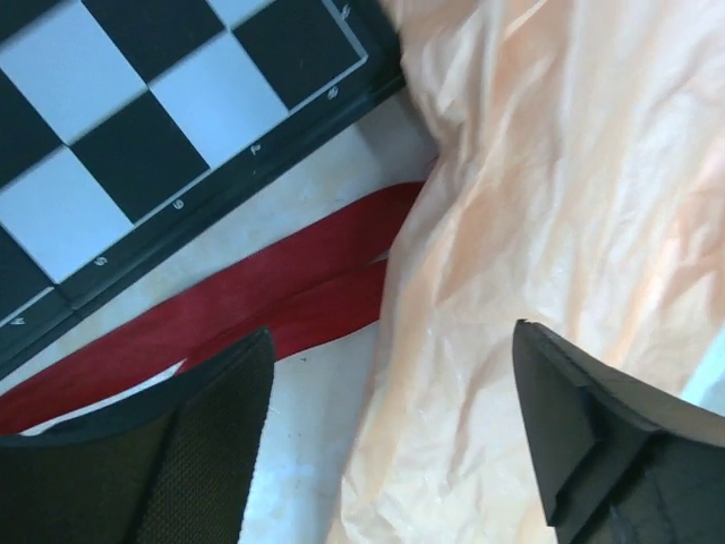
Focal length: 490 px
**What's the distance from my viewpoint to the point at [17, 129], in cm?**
About 17.9 centimetres.

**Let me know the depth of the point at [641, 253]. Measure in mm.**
That's 201 millimetres.

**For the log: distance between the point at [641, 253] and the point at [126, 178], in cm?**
Looks like 20.8 centimetres.

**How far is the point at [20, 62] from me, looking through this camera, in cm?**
The depth is 17.6 centimetres.

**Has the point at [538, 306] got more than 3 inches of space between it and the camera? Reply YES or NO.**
YES

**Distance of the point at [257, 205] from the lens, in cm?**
20.9 centimetres or so.

